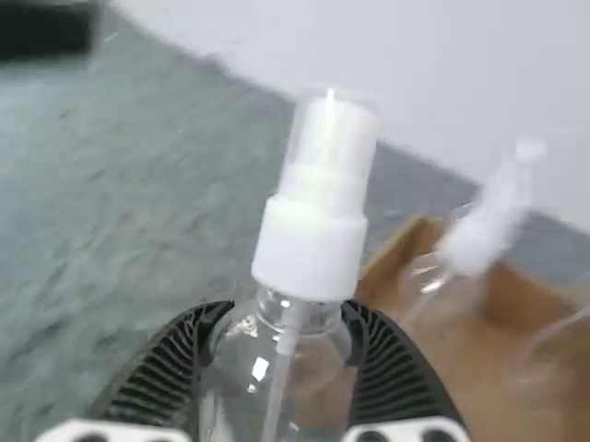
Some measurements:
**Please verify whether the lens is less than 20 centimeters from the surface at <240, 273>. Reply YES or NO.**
NO.

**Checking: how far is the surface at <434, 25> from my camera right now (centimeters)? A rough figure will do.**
About 39 centimeters.

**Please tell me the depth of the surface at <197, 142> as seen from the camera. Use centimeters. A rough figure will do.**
About 42 centimeters.

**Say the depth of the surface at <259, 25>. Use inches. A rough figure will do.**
About 19 inches.

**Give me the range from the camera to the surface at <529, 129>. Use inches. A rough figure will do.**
About 16 inches.

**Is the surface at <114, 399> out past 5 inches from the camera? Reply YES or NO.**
NO.

